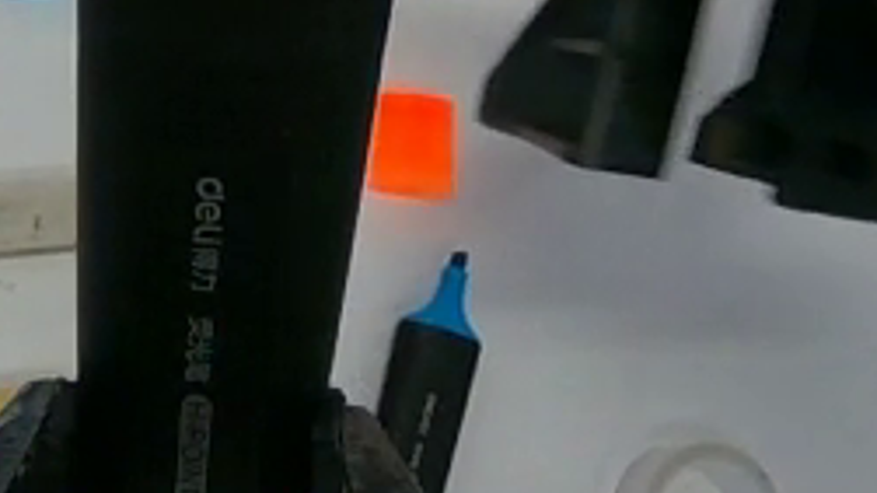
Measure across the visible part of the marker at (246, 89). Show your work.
Real size ≈ 2.6 cm
Edge pixels: (77, 65), (371, 107)
Size in pixels = √((371 − 77)² + (107 − 65)²) = 297 px
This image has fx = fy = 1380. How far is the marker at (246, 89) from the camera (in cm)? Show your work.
Depth = focal length × real size / size in pixels = 1380 × 2.6 / 297 = 12.1 cm
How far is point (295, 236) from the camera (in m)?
0.124
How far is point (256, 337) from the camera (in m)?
0.129
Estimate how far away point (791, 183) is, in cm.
26.8
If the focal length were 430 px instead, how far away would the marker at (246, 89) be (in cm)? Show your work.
Depth = focal length × real size / size in pixels = 430 × 2.6 / 297 = 3.8 cm
